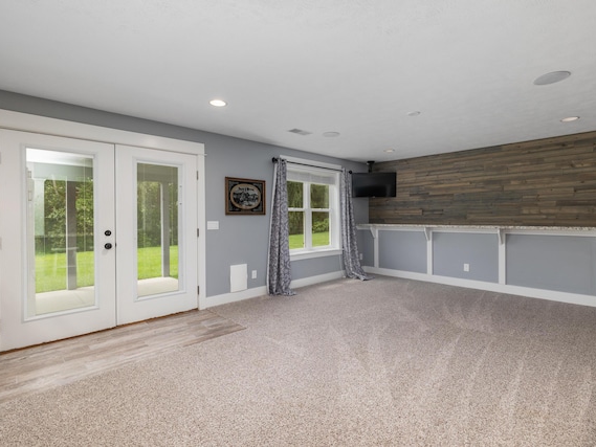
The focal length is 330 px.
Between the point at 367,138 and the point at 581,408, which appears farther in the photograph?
the point at 367,138

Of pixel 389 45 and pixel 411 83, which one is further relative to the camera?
pixel 411 83

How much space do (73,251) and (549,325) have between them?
514cm

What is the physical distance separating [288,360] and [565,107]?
12.3 ft

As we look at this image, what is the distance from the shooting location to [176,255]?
165 inches

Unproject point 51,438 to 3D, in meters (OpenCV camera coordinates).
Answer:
(-1.36, 1.19, 1.86)

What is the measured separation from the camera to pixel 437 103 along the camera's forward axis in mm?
3257

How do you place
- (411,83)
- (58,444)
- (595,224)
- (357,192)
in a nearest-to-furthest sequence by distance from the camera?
(58,444)
(411,83)
(595,224)
(357,192)

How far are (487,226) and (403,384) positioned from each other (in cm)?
347

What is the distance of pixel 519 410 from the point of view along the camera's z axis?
1.99 m

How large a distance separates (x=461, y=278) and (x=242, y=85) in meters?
4.73

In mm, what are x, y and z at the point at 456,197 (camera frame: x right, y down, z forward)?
(2765, -456, 5647)

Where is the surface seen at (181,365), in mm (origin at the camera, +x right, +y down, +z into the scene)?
(-944, 1161, 2707)

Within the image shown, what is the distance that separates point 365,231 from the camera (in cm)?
688

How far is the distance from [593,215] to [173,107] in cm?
544

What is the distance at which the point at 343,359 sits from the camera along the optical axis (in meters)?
2.76

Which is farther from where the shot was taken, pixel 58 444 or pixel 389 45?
pixel 389 45

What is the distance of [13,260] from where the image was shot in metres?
3.09

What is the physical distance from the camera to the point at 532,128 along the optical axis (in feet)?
13.5

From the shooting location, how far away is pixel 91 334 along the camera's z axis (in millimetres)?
3495

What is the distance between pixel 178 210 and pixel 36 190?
4.58 ft

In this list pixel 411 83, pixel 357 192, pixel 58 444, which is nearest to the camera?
pixel 58 444

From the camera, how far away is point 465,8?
1.78m
